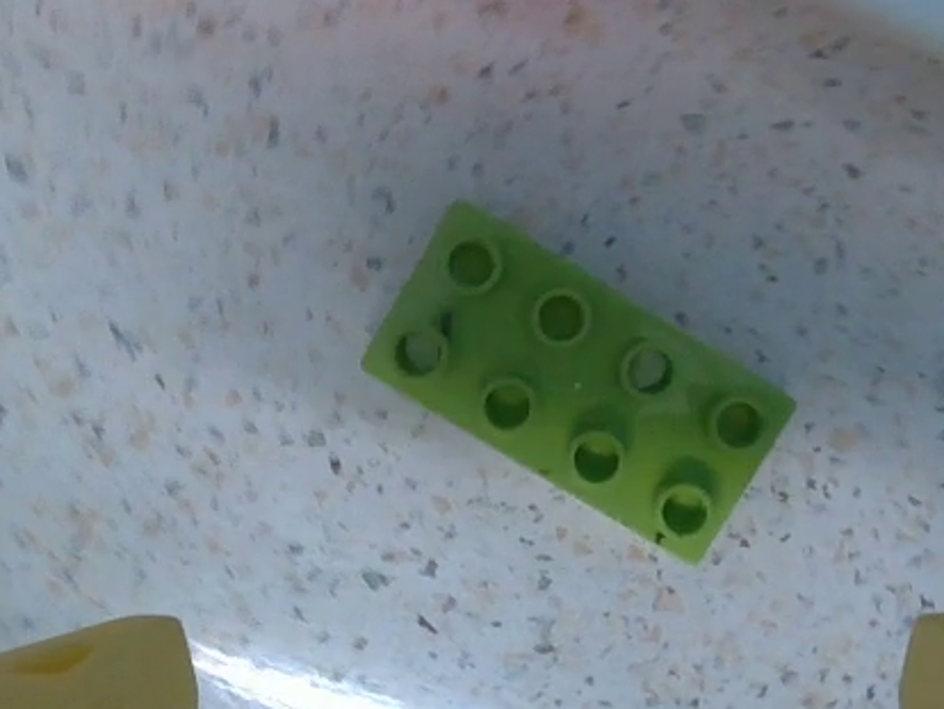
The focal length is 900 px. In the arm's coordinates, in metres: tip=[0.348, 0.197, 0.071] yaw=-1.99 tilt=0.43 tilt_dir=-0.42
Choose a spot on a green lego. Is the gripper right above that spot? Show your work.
Green lego: pixel (500, 336)
Spot straight below the gripper: (544, 518)
Error right in the image ≈ -0.007 m
Error up in the image ≈ 0.032 m
Image right, in the arm's axes = (cos(yaw), sin(yaw)) = (cos(-1.99), sin(-1.99)) = (-0.407, -0.913)
Image up, in the arm's axes = (-sin(yaw), cos(yaw)) = (0.913, -0.407)
Move = error right × image right + error up × image up = -0.007 × (-0.407, -0.913) + 0.032 × (0.913, -0.407) = (0.032, -0.007) m
Target = tip + move = (0.348, 0.197) + (0.032, -0.007) = (0.380, 0.190) m
Distance to move = √(0.032² + (-0.007)²) = 0.033 m
Lined up (within 0.02 m)? 0.033 ≥ 0.02, so no
